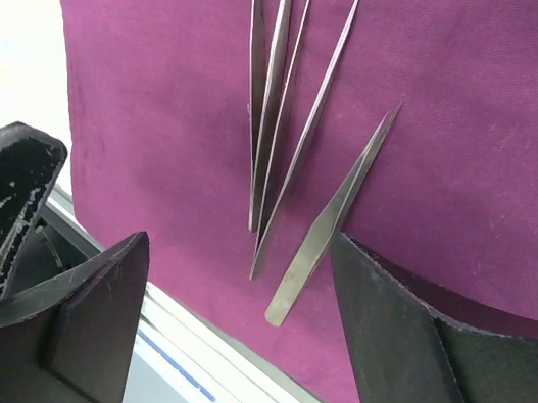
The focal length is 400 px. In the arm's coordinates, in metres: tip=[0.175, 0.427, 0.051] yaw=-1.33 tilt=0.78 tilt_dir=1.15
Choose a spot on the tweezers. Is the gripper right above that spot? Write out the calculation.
Tweezers: pixel (329, 221)
Where the gripper would land: (293, 207)
Offset right in the picture ~ 0.018 m
Offset up in the picture ~ -0.001 m
Picture right, in the arm's axes = (cos(yaw), sin(yaw)) = (cos(-1.33), sin(-1.33)) = (0.238, -0.971)
Picture up, in the arm's axes = (-sin(yaw), cos(yaw)) = (0.971, 0.238)
Move = offset right * picture right + offset up * picture up = 0.018 * (0.238, -0.971) + (-0.001) * (0.971, 0.238) = (0.003, -0.018) m
Goal = tip + move = (0.175, 0.427) + (0.003, -0.018) = (0.178, 0.409) m
Distance to move = sqrt(0.003**2 + (-0.018)**2) = 0.018 m
Lined up (within 0.02 m)? 0.018 < 0.02, so yes
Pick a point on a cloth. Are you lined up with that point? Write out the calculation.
Cloth: pixel (455, 36)
Where the gripper would land: (293, 207)
Offset right in the picture ~ 0.053 m
Offset up in the picture ~ 0.072 m
Picture right, in the arm's axes = (cos(yaw), sin(yaw)) = (cos(-1.33), sin(-1.33)) = (0.238, -0.971)
Picture up, in the arm's axes = (-sin(yaw), cos(yaw)) = (0.971, 0.238)
Move = offset right * picture right + offset up * picture up = 0.053 * (0.238, -0.971) + 0.072 * (0.971, 0.238) = (0.083, -0.034) m
Goal = tip + move = (0.175, 0.427) + (0.083, -0.034) = (0.258, 0.393) m
Distance to move = sqrt(0.083**2 + (-0.034)**2) = 0.090 m
Lined up (within 0.02 m)? 0.090 >= 0.02, so no
